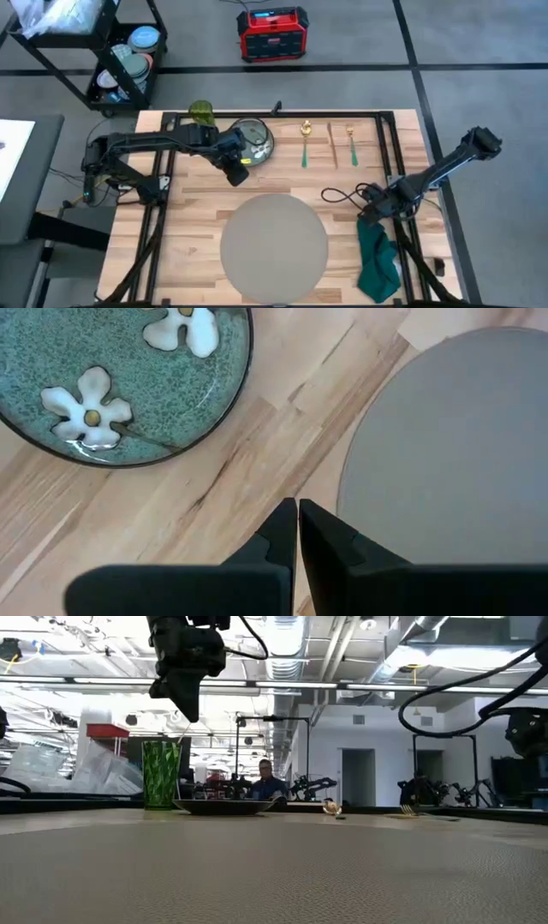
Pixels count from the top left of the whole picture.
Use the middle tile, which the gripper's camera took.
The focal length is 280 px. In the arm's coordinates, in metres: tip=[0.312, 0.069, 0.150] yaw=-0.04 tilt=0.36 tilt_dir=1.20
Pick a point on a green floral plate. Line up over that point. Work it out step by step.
Green floral plate: at (112, 378)
Where the gripper would land: (268, 483)
Error right in the picture ~ -0.130 m
Error up in the picture ~ 0.091 m
Picture right, in the arm's axes = (cos(yaw), sin(yaw)) = (cos(-0.04), sin(-0.04)) = (0.999, -0.040)
Picture up, in the arm's axes = (-sin(yaw), cos(yaw)) = (0.040, 0.999)
Move = error right * picture right + error up * picture up = -0.130 * (0.999, -0.040) + 0.091 * (0.040, 0.999) = (-0.126, 0.096) m
Target = tip + move = (0.312, 0.069) + (-0.126, 0.096) = (0.186, 0.165) m
Distance to move = sqrt((-0.126)**2 + 0.096**2) = 0.158 m
Lined up already (within 0.02 m)? 0.158 >= 0.02, so no
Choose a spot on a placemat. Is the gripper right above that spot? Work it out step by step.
Placemat: at (453, 454)
Where the gripper would land: (268, 483)
Error right in the picture ~ 0.194 m
Error up in the picture ~ 0.027 m
Picture right, in the arm's axes = (cos(yaw), sin(yaw)) = (cos(-0.04), sin(-0.04)) = (0.999, -0.040)
Picture up, in the arm's axes = (-sin(yaw), cos(yaw)) = (0.040, 0.999)
Move = error right * picture right + error up * picture up = 0.194 * (0.999, -0.040) + 0.027 * (0.040, 0.999) = (0.195, 0.019) m
Target = tip + move = (0.312, 0.069) + (0.195, 0.019) = (0.507, 0.088) m
Distance to move = sqrt(0.195**2 + 0.019**2) = 0.196 m
Lined up (within 0.02 m)? 0.196 >= 0.02, so no
